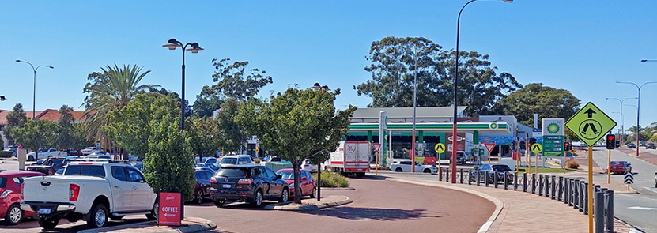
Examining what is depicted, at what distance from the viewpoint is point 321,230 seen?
49.4 feet

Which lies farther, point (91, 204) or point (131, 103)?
point (131, 103)

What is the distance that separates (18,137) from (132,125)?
38.3 metres

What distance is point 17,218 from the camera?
14836mm

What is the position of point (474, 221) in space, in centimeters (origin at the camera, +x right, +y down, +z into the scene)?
(416, 299, 1742)

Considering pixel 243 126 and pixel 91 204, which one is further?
pixel 243 126

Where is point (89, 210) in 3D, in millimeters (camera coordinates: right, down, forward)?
(-5289, 2084, 13578)

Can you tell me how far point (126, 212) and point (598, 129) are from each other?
10917mm

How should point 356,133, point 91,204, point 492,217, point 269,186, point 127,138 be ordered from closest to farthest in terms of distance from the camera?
point 91,204 < point 492,217 < point 269,186 < point 127,138 < point 356,133

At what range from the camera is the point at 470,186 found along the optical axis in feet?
110

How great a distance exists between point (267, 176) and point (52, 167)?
46.4 feet

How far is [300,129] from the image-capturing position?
20.9 metres

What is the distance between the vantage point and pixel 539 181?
27578 millimetres

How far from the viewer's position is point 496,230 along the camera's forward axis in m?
14.6

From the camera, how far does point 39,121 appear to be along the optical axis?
230 ft

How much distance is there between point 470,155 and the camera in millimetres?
74812

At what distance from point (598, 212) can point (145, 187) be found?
10.7 m

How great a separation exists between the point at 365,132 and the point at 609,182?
39.0 meters

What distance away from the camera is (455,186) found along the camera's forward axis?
34594 mm

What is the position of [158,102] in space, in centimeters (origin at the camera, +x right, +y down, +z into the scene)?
(-1194, -100, 4306)

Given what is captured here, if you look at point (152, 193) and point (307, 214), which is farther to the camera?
point (307, 214)

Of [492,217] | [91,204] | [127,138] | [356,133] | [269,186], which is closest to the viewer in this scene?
[91,204]

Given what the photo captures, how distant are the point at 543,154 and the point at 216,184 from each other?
128 feet
